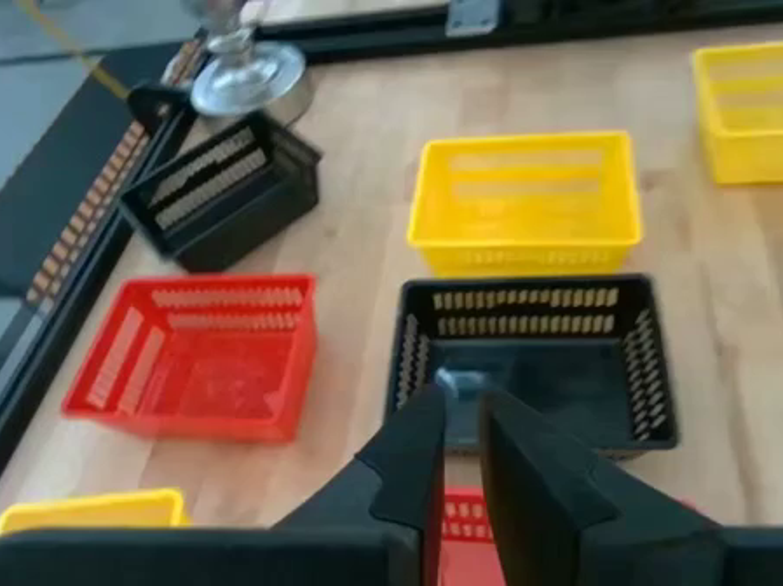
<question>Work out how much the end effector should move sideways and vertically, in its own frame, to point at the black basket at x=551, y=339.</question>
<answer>8.6 cm to the right, 8.8 cm down</answer>
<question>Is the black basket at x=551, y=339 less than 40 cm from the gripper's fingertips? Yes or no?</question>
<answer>yes</answer>
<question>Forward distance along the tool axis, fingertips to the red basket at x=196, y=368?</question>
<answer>29.0 cm</answer>
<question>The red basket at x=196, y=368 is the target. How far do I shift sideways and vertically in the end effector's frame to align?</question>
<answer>17.0 cm to the left, 12.5 cm down</answer>
